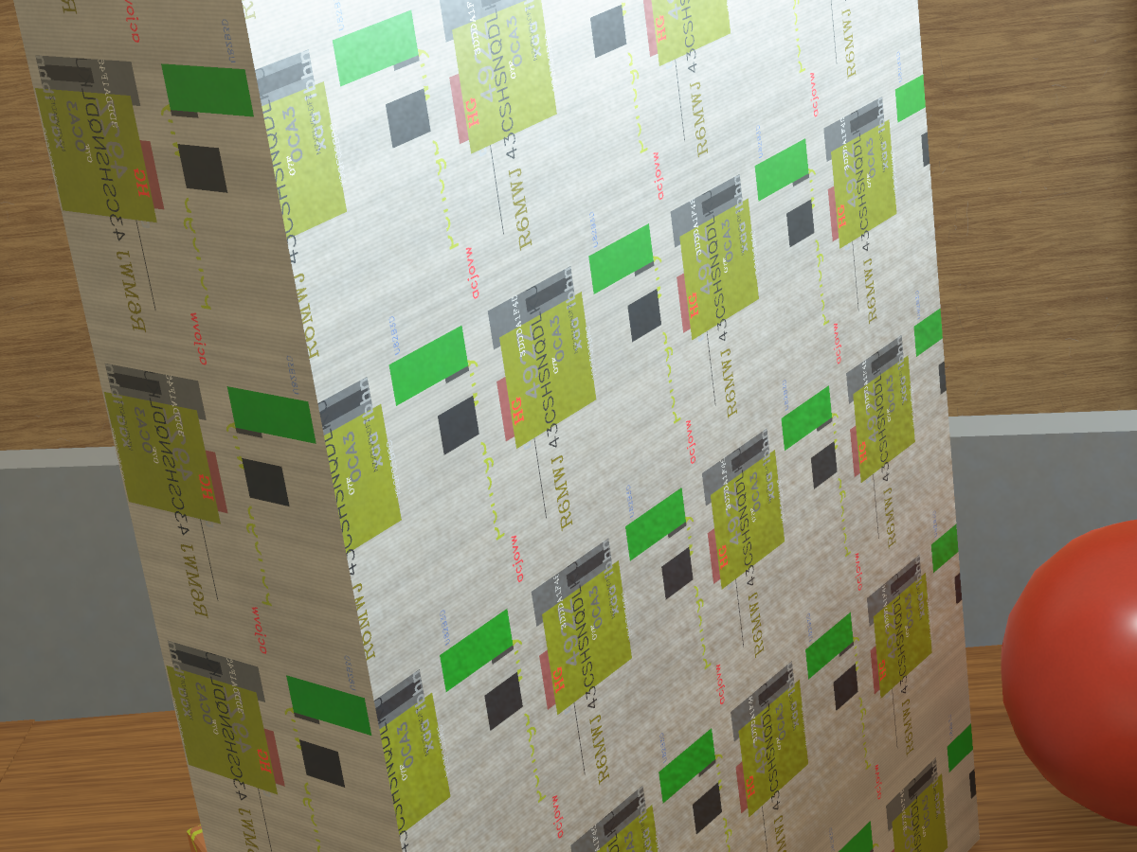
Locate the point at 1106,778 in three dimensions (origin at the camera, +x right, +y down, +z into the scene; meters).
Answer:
(0.127, 0.083, 0.541)

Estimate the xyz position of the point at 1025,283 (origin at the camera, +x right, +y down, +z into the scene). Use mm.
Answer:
(574, -179, 2878)

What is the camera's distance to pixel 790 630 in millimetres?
487

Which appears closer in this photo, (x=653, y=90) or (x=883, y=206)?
(x=653, y=90)

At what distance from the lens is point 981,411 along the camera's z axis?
2.949 metres

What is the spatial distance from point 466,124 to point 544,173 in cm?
2.3

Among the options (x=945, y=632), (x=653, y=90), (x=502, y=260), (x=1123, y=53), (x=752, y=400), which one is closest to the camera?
(x=502, y=260)

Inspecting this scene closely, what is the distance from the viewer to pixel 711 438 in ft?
1.485

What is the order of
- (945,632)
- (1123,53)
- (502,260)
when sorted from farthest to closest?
(1123,53), (945,632), (502,260)

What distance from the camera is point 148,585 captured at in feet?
1.353

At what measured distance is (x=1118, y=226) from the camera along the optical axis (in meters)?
2.841

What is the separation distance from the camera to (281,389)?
0.368 meters

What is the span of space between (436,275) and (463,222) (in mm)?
11

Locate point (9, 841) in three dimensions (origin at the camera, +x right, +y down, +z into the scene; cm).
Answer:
(-15.5, 11.5, 63.5)

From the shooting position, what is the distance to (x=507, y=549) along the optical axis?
407mm

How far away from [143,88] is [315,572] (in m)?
0.084

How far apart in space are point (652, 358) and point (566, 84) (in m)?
0.059

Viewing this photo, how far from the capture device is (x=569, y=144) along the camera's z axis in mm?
404

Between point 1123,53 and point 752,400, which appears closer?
point 752,400

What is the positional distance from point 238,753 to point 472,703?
0.148ft

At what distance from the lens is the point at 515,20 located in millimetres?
388

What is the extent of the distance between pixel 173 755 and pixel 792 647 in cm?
24.6
